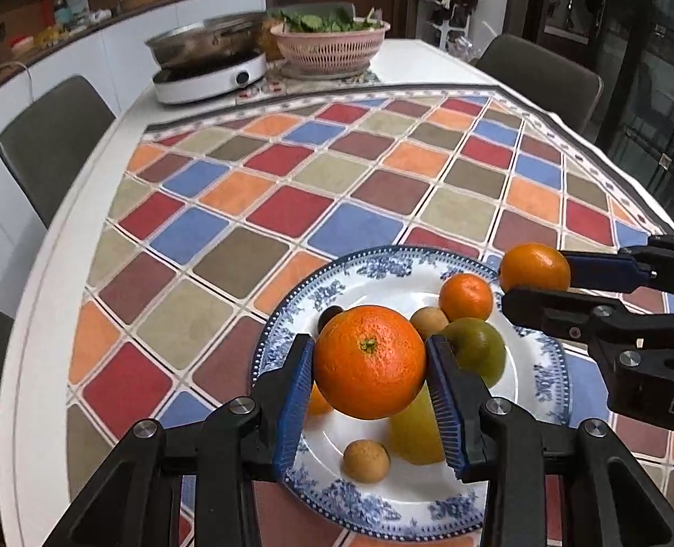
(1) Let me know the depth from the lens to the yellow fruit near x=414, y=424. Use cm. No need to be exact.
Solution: About 15 cm.
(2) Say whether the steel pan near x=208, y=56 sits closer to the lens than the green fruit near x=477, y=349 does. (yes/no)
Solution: No.
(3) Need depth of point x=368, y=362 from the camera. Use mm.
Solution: About 96 mm.
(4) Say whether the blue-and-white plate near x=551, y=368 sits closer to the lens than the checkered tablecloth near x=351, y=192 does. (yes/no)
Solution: Yes.
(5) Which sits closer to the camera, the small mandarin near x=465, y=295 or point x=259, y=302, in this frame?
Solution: The small mandarin near x=465, y=295.
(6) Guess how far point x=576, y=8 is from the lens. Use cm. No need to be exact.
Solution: About 142 cm.
